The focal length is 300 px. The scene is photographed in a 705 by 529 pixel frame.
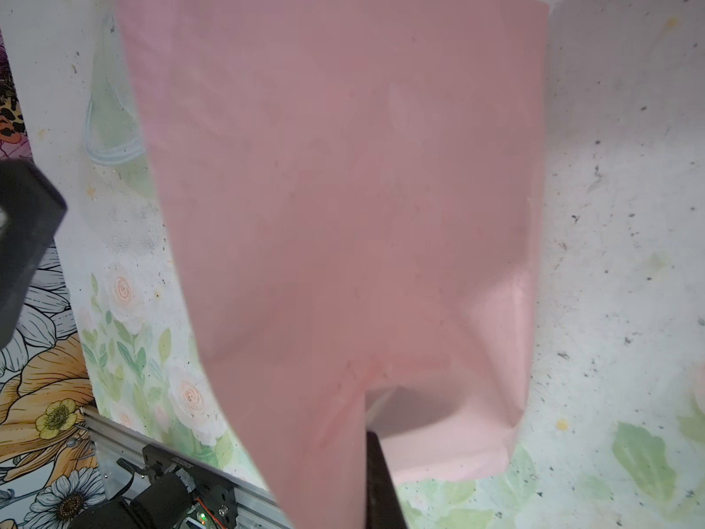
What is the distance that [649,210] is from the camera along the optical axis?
0.164 metres

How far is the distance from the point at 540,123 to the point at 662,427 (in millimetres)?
192

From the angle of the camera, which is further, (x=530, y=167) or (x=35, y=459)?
(x=35, y=459)

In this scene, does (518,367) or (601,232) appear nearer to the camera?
(601,232)

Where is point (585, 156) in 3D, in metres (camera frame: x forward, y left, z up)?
(0.173, -0.138, 0.059)

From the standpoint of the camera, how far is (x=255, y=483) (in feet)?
1.228

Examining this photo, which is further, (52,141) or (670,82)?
(52,141)

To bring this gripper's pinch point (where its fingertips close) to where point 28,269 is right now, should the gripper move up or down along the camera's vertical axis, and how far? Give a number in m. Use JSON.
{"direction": "up", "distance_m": 0.054}

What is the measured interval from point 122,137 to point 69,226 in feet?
0.684

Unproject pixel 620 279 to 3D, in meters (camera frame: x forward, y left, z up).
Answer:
(0.174, -0.162, -0.008)

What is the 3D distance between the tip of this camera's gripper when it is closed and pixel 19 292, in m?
0.119

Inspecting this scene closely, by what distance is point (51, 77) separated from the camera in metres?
0.424

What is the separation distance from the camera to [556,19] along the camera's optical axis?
17.1 centimetres

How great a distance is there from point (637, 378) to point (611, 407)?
0.024 m

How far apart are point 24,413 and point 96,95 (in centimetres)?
52.0

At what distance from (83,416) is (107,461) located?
9.6 cm

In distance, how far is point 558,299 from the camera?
0.190 m

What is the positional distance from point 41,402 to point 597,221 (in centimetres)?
83.0

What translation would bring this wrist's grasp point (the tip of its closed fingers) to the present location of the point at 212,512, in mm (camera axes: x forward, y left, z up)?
(317, 201, -274)

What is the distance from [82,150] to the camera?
0.420m

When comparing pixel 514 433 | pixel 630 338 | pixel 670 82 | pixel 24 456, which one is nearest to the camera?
pixel 670 82

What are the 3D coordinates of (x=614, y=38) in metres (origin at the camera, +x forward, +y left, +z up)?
(0.161, -0.141, 0.113)

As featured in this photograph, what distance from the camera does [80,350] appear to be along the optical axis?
1.915 feet

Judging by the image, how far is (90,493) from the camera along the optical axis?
1.942ft

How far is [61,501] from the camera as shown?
55.2cm

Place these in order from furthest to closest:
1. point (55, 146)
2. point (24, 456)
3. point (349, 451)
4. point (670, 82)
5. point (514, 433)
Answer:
1. point (24, 456)
2. point (55, 146)
3. point (514, 433)
4. point (670, 82)
5. point (349, 451)

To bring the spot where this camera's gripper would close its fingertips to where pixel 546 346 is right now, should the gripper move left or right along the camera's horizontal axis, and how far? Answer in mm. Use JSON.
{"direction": "right", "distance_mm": 132}
